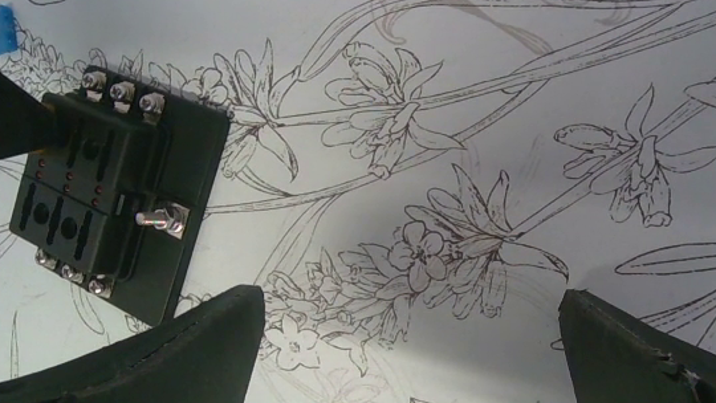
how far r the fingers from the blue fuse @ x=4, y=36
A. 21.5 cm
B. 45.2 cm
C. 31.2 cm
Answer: A
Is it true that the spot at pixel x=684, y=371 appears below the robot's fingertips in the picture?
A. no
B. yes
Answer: B
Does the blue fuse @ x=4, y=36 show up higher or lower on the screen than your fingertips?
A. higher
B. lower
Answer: A
